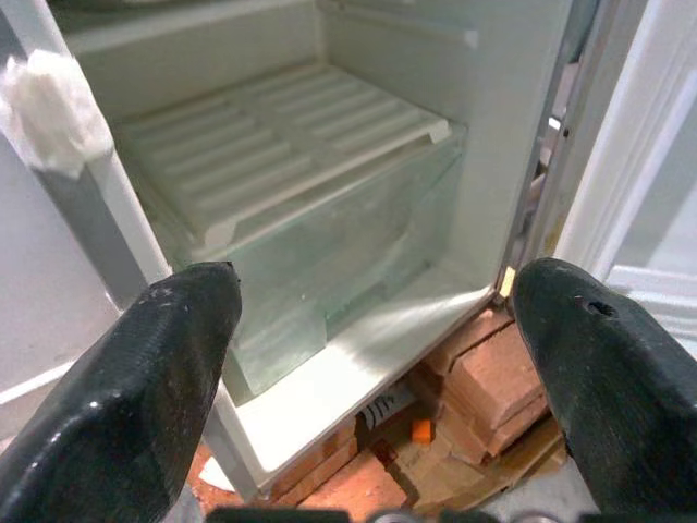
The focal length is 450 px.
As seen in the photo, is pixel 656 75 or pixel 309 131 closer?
pixel 656 75

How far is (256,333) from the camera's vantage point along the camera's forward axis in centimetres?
47.4

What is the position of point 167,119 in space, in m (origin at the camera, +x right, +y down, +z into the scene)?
(-0.215, -0.161, 0.503)

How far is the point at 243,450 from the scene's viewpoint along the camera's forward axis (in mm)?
424

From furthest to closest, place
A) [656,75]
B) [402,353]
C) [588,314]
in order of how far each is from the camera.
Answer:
1. [402,353]
2. [656,75]
3. [588,314]

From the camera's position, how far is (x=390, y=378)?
1.823ft

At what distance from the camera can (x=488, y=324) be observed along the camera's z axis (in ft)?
2.173

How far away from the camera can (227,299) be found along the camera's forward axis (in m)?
0.096

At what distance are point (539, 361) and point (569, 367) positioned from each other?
0.51 inches

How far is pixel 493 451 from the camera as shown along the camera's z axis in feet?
2.097

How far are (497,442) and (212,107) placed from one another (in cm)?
59.1

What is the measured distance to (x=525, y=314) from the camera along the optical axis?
0.327ft

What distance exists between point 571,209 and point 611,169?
8.2cm

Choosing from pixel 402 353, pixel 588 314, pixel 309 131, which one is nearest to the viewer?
pixel 588 314

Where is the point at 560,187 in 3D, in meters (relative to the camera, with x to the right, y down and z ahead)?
(0.227, -0.079, 0.484)

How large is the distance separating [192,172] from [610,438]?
0.418 meters

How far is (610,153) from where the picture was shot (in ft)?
1.356

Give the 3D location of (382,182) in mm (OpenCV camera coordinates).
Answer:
(31, -84, 477)

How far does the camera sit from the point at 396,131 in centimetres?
47.8

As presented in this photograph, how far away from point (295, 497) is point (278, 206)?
41.8cm

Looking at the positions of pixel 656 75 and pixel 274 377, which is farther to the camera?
pixel 274 377

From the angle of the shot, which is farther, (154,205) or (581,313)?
(154,205)

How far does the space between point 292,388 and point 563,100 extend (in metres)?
0.436
